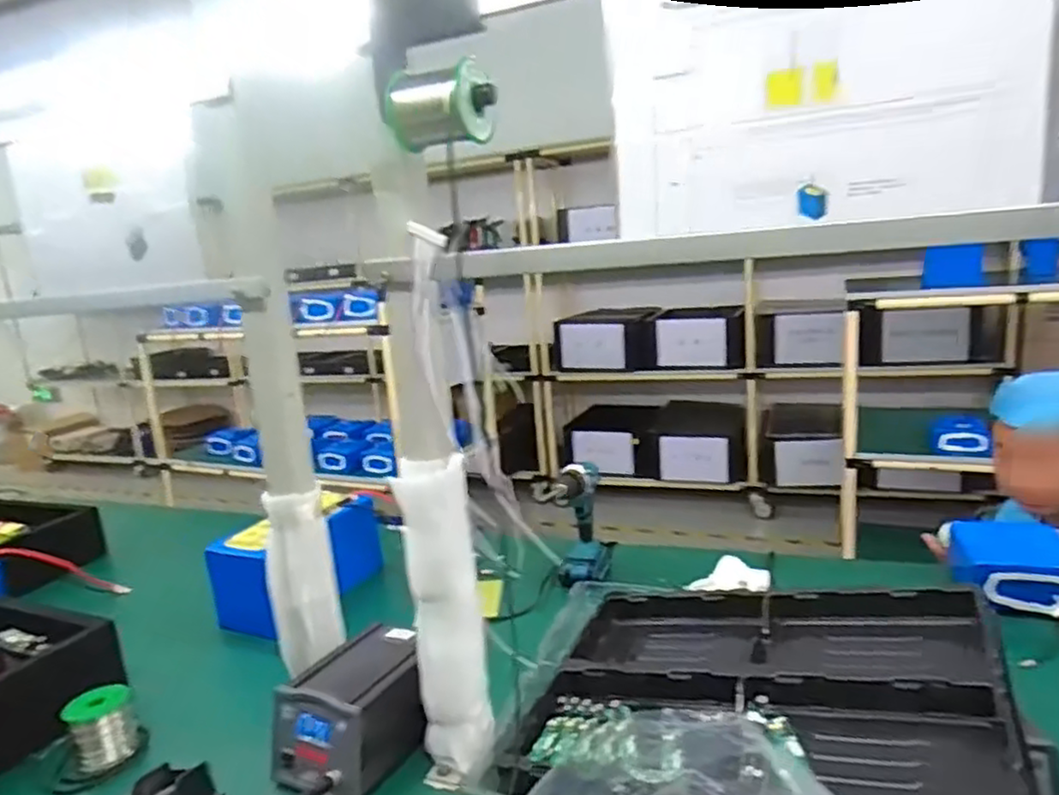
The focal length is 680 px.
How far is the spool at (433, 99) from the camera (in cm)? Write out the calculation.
Edge pixels: (383, 100), (497, 100)
True span ≈ 10.1 cm
Span in the image = 497 − 383 = 114 px
Depth = focal length × true span / span in the image = 680 × 10.1 / 114 = 60.2 cm
